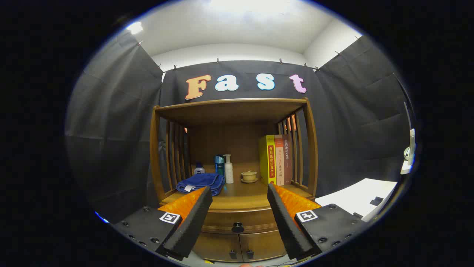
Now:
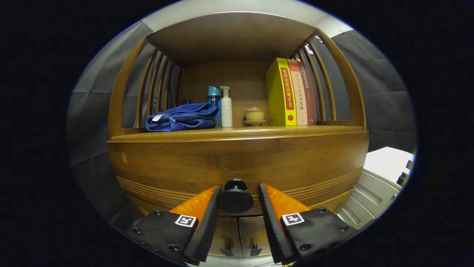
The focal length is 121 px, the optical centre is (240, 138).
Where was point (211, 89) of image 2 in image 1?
[217, 158]
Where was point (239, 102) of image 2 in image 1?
[238, 164]
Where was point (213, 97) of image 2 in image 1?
[219, 164]
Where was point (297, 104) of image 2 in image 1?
[277, 173]
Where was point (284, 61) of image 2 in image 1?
[272, 138]
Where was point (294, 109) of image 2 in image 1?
[275, 177]
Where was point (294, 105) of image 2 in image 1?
[275, 174]
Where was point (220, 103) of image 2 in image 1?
[224, 168]
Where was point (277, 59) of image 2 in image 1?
[266, 137]
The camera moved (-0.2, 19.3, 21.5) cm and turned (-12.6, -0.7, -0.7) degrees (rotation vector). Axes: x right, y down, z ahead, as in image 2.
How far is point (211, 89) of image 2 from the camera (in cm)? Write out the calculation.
Same point in image 1: (217, 158)
Lens distortion: too large to triangulate
Depth by eye ≈ 41.9 cm
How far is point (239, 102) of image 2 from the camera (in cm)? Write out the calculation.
Same point in image 1: (238, 164)
Lens distortion: too large to triangulate
Depth by eye ≈ 50.9 cm
